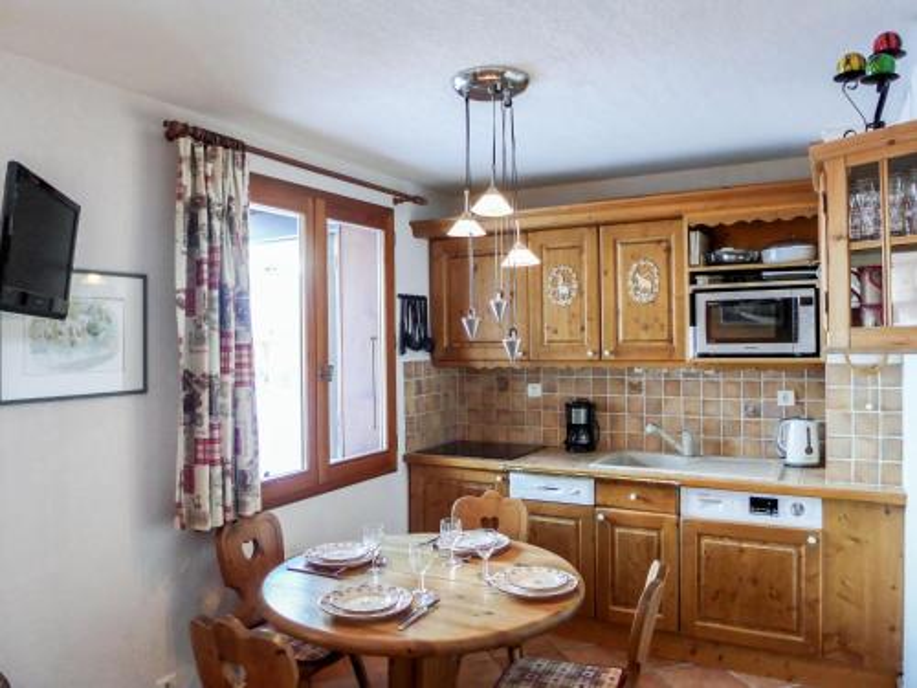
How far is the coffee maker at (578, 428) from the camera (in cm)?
392.8
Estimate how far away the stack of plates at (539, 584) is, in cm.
213.7
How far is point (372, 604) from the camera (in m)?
1.978
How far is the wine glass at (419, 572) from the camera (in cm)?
234.1
